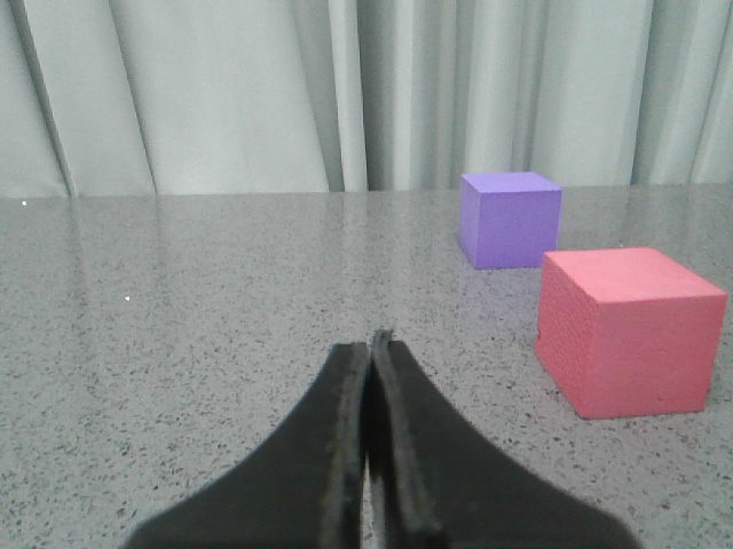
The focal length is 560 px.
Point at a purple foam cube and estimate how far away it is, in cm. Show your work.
Location: (510, 219)
Edges: (459, 220), (559, 220)
Size in the image = 559 - 459 = 100 px
Real size ≈ 7.8 cm
Distance from the camera = focal length · real size / size in the image = 560 · 7.8 / 100 = 43.7 cm
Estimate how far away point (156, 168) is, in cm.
64.1
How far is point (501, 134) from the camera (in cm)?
64.3
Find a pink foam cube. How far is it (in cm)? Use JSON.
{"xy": [629, 329], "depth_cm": 24.1}
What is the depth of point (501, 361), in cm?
30.3
